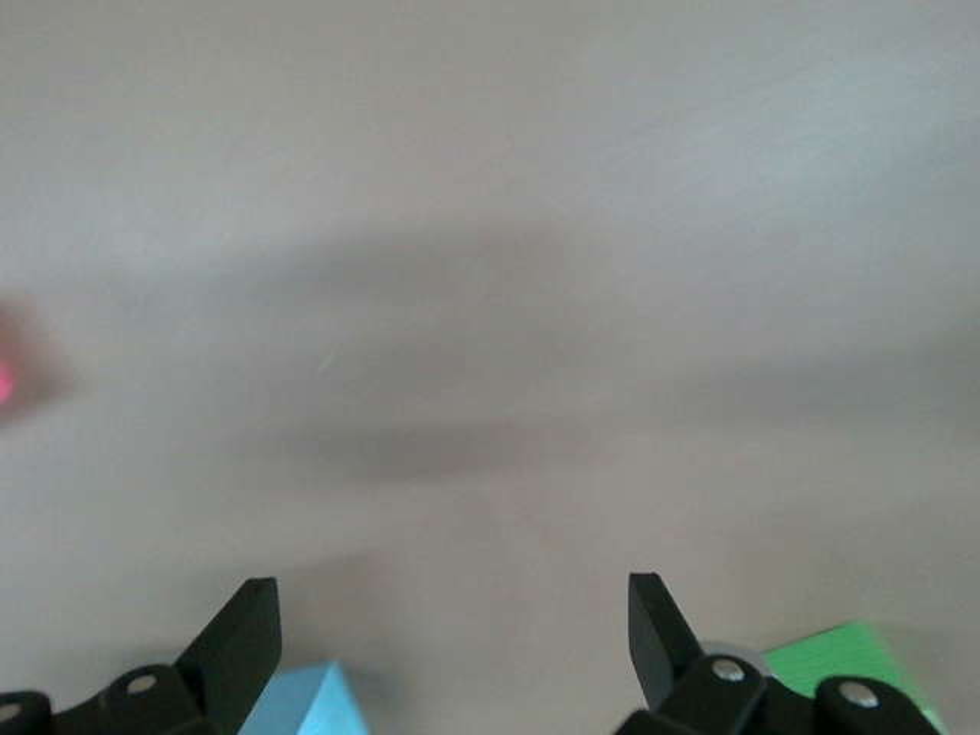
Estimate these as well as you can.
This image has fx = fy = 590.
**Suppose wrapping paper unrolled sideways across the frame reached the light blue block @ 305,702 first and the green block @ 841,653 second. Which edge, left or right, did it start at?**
Left.

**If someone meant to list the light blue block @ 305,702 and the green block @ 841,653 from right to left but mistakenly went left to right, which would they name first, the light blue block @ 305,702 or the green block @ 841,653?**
The light blue block.

